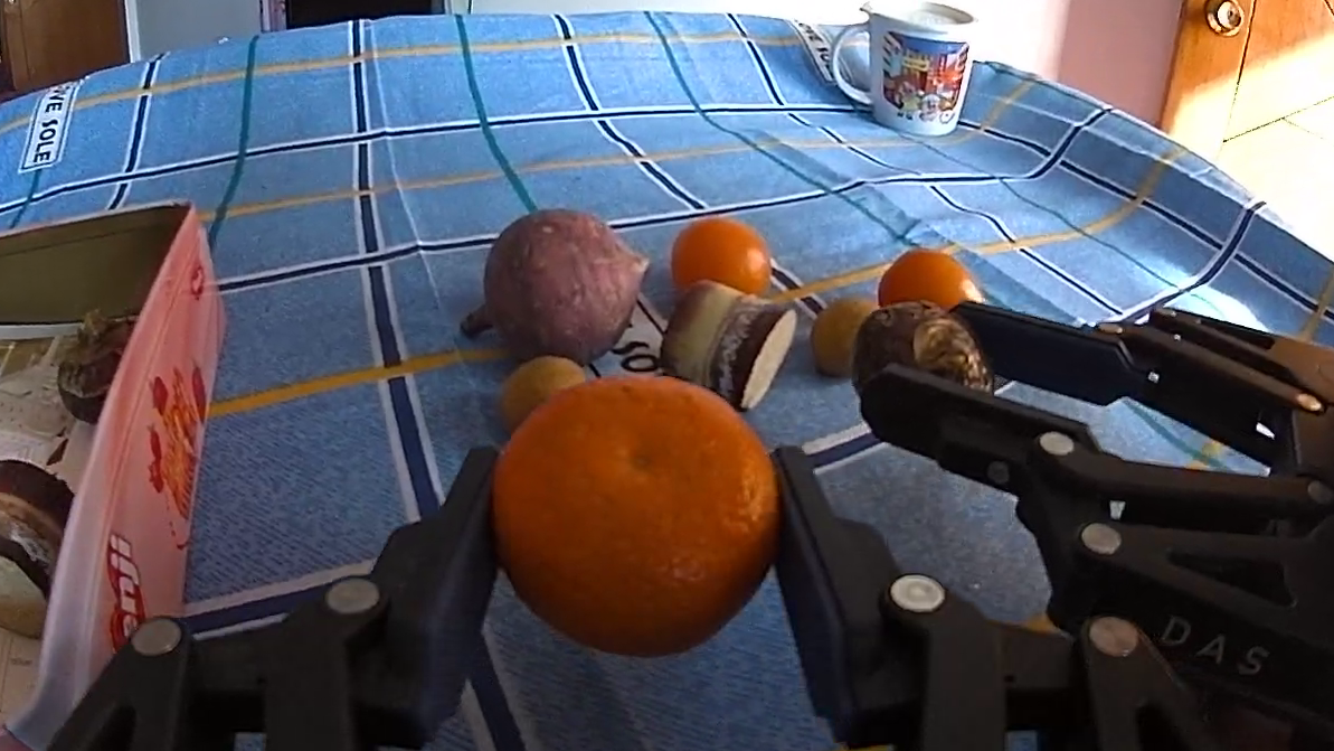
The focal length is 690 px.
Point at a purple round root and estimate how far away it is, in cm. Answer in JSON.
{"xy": [559, 281], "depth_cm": 19.2}
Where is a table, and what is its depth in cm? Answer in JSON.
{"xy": [542, 108], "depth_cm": 44.2}
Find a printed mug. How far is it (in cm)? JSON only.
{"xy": [917, 68], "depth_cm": 47.2}
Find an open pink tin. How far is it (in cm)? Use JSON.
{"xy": [129, 421], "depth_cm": 11.9}
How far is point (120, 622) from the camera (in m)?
0.088
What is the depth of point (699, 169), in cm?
38.0
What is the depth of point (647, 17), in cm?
52.4
